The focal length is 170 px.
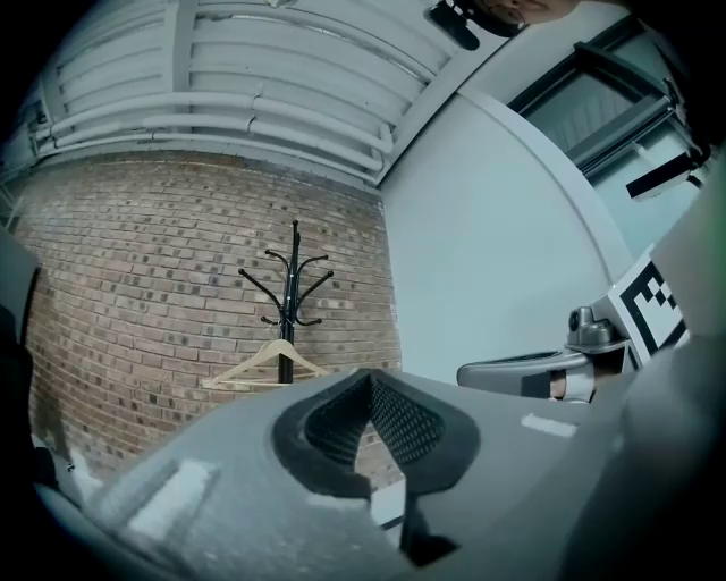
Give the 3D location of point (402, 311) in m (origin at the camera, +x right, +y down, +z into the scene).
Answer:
(0.233, 0.140, 1.046)

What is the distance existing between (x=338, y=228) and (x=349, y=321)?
0.605m

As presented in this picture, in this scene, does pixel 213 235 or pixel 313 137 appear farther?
pixel 313 137

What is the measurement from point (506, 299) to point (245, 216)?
1314 millimetres

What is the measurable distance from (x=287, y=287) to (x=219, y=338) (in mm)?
399

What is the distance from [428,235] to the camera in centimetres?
93.1

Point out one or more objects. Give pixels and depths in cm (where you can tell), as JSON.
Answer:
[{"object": "hanger", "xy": [277, 361]}, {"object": "rack", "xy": [294, 284], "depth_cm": 62.0}]

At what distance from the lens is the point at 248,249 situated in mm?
766

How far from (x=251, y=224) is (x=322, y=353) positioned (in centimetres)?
79.1

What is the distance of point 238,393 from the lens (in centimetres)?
56.1

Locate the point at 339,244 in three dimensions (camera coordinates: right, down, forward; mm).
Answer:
(-156, -278, 1042)

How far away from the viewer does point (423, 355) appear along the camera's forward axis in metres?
0.859

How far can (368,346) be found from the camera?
0.913m

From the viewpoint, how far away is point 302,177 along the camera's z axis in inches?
42.71

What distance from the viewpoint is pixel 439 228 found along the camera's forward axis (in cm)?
86.3

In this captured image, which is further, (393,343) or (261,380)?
(393,343)

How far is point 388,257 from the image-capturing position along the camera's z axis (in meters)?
1.208

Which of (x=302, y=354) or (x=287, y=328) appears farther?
(x=302, y=354)
